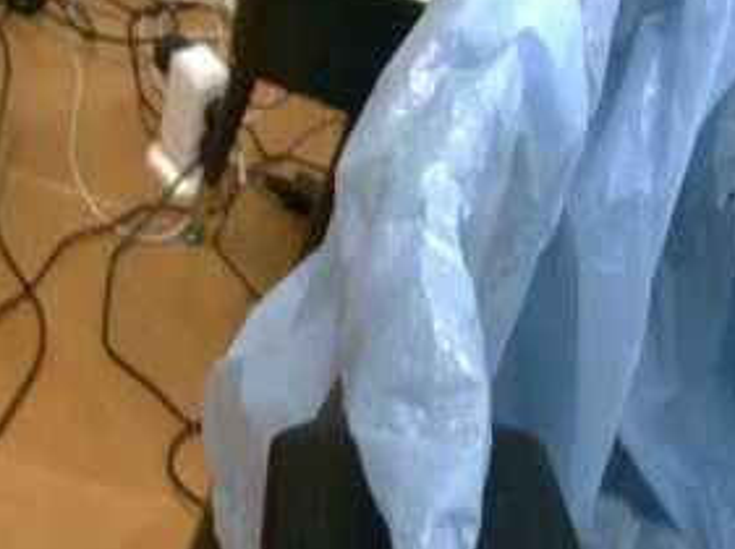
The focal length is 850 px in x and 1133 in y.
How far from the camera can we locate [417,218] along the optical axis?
0.366 feet

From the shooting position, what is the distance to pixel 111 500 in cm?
100.2

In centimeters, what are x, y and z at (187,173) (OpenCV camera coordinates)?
(-27.9, -11.4, 133.2)

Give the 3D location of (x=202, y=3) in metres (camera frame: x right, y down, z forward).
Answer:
(-0.316, -0.386, 1.679)

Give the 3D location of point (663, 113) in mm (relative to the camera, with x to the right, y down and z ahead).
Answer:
(52, -21, 156)

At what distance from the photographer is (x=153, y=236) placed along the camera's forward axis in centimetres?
128.0

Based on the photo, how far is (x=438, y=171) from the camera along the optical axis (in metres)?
0.113

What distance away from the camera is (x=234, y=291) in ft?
4.188

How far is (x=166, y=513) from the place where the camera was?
3.344ft

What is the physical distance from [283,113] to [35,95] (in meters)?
0.431

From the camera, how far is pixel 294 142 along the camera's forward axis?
5.078 feet

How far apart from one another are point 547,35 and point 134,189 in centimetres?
126.3

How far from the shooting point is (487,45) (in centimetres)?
12.2

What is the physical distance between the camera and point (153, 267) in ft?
4.091
